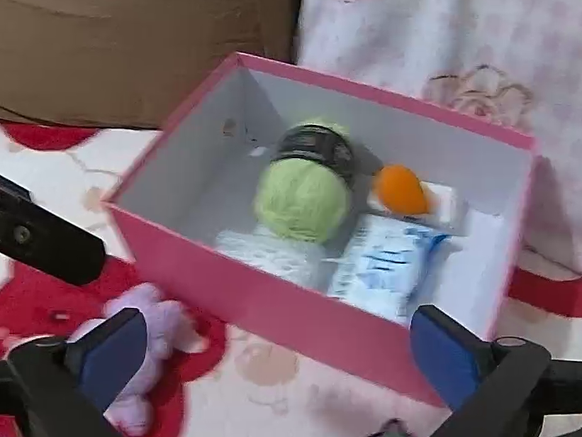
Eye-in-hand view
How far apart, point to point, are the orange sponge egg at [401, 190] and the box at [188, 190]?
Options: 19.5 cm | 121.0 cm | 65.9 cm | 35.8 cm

19.5 cm

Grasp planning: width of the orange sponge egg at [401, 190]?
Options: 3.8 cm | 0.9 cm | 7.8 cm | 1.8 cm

3.8 cm

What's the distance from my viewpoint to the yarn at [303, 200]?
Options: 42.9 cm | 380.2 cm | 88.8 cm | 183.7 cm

42.9 cm

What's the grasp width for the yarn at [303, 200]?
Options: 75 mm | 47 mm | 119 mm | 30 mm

75 mm

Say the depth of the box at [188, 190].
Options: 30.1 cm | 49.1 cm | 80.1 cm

49.1 cm

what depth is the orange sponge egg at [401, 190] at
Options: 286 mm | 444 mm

444 mm

